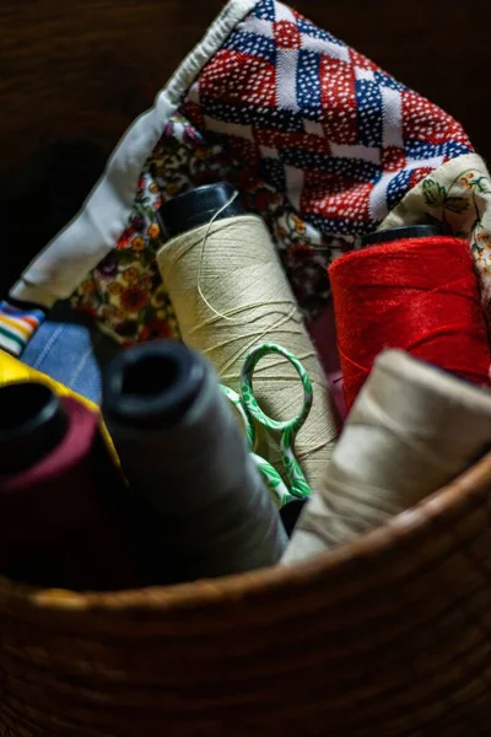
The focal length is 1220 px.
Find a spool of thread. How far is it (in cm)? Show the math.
Pixel: (243, 312)
Endpoints: (184, 194), (319, 479)
Size in pixels = √((319 - 184)² + (479 - 194)²) = 315 px
Physical size ≈ 12.8 cm
Distance from the camera = focal length × physical size / size in pixels = 1220 × 12.8 / 315 = 49.6 cm
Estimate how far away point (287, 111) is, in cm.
51.2
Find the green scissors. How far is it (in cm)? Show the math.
Pixel: (269, 423)
Endpoints: (258, 345), (289, 501)
Size in pixels = √((289 - 258)² + (501 - 345)²) = 159 px
Physical size ≈ 6.1 cm
Distance from the camera = focal length × physical size / size in pixels = 1220 × 6.1 / 159 = 46.8 cm
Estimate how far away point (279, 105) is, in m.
0.513
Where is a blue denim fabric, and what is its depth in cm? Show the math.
Pixel: (70, 351)
Endpoints: (41, 326), (100, 378)
Size in pixels = √((100 - 41)² + (378 - 326)²) = 79 px
Physical size ≈ 3.5 cm
Distance from the camera = focal length × physical size / size in pixels = 1220 × 3.5 / 79 = 54.1 cm
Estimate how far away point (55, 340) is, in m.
0.544
